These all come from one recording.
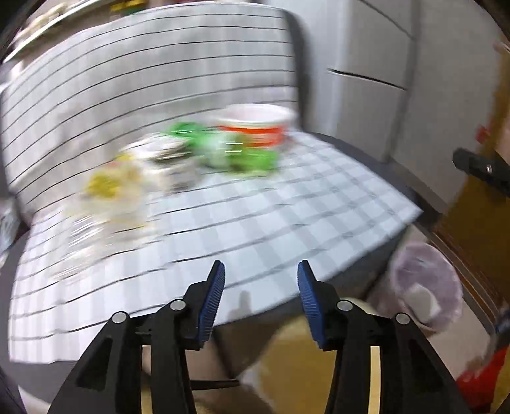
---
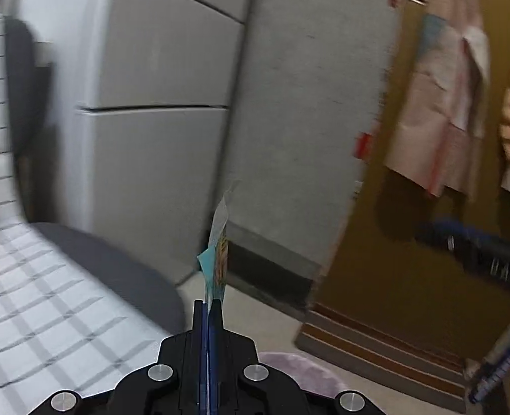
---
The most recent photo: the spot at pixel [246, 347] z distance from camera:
8.9 centimeters
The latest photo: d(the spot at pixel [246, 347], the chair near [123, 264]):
29.7 centimeters
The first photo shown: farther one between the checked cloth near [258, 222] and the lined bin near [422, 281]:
the lined bin
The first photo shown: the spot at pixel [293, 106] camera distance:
47.0 centimeters
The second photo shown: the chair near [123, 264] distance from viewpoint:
34.1 centimeters
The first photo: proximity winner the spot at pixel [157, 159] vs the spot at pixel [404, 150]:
the spot at pixel [157, 159]
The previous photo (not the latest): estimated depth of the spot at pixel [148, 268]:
18.4 centimeters
